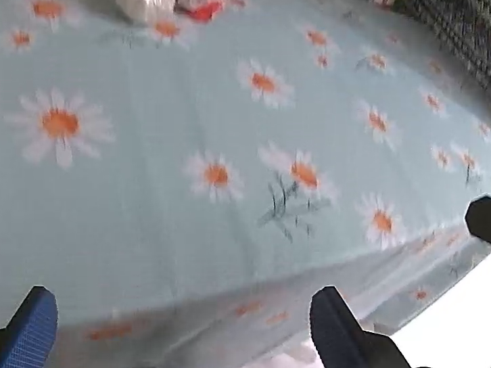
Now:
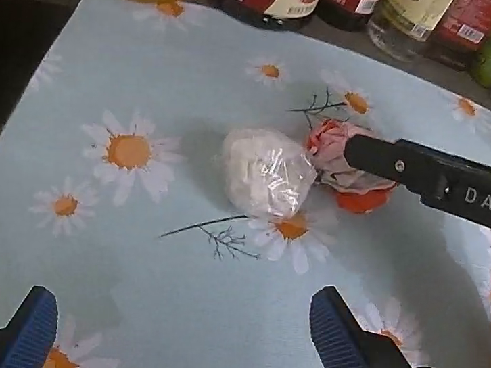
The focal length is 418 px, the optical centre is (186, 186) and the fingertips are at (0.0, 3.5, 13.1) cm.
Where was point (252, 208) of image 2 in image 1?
[144, 18]
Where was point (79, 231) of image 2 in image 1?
[37, 48]
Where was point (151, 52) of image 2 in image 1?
out of view
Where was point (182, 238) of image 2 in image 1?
[106, 39]
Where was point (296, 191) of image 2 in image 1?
[166, 6]
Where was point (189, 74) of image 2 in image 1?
out of view
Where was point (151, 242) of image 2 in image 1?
[88, 45]
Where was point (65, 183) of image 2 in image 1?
[14, 28]
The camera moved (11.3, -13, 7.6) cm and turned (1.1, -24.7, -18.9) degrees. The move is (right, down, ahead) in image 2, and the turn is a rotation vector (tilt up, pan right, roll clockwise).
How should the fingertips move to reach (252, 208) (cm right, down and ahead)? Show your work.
Same point in image 1: (144, 18)
Lens distortion: too large to triangulate
Depth ≈ 22.7 cm
Right of the camera = (x - centre x) * depth / focal length = (252 - 186) * 22.7 / 418 = 3.6 cm
Down from the camera = (y - centre y) * depth / focal length = (208 - 186) * 22.7 / 418 = 1.2 cm
From the fingertips = (right, down, depth) - fingertips = (3.6, 1.2, 22.7) - (0.0, 3.5, 13.1) = (3.6, -2.3, 9.6) cm
Between the fingers? no
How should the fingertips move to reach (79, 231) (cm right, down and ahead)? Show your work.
Same point in image 1: (37, 48)
Lens distortion: large, but it has little effect on this depth
Without the rotation = (37, 48) rotated by (-1.1, 24.7, 18.9) degrees = (269, 51)
Parallax in x = 269 - 79 = 190 px
Pixels from centre = 269 - 186 = 83 px
Depth = (focal length * move right - pixels from centre * move ahead) / parallax = (418 * 11.3 - 83 * 7.6) / 190 = (4723.4 - 630.8) / 190 = 4092.6 / 190 = 21.5 cm
Right of the camera ≈ -5.7 cm
Down from the camera ≈ 2.4 cm
From the fingertips = (right, down, depth) - fingertips = (-5.7, 2.4, 21.5) - (0.0, 3.5, 13.1) = (-5.7, -1.1, 8.4) cm
Between the fingers? no
